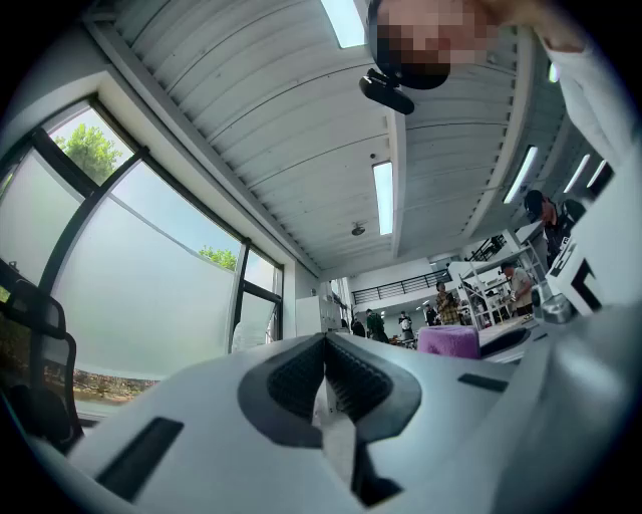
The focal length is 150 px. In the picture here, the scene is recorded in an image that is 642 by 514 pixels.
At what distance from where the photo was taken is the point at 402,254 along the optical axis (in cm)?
315.2

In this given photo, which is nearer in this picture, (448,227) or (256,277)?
(256,277)

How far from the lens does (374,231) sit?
103.73 inches

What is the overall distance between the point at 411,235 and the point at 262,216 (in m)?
2.760

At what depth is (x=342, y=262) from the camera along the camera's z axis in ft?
11.640

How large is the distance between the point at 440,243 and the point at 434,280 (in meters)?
1.487

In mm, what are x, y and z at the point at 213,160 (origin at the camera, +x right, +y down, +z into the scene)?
(-1099, -1000, 1184)

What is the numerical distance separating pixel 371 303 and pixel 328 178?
364.7 centimetres

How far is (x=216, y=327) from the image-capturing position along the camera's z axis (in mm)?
1311

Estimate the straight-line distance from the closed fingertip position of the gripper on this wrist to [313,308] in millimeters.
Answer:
2219

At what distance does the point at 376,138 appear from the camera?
1.278 meters

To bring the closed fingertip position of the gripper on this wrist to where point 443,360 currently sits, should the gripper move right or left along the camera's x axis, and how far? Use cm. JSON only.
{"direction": "right", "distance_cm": 5.1}

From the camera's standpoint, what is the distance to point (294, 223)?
2317mm

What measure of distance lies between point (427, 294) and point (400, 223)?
9.224ft

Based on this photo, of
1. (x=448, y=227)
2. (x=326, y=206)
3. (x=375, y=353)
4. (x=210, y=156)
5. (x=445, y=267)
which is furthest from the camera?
(x=445, y=267)

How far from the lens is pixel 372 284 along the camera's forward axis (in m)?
4.420

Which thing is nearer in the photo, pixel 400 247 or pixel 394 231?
pixel 394 231

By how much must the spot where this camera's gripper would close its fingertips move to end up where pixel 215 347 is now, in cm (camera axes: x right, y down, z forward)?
(-108.6, 86.1, 110.8)

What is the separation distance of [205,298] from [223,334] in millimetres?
437

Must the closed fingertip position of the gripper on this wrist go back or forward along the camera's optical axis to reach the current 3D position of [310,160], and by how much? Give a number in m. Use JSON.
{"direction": "forward", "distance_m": 1.365}

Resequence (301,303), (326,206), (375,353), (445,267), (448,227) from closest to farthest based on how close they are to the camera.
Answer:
(375,353), (326,206), (301,303), (448,227), (445,267)

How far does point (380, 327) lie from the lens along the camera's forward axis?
12.232 feet

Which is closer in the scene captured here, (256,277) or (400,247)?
(256,277)

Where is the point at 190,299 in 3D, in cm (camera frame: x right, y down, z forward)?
(-123.8, 39.3, 113.8)

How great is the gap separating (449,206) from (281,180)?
2.778 metres

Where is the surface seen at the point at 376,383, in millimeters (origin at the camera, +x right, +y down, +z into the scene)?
(26, 59, 56)

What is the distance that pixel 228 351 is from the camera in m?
1.305
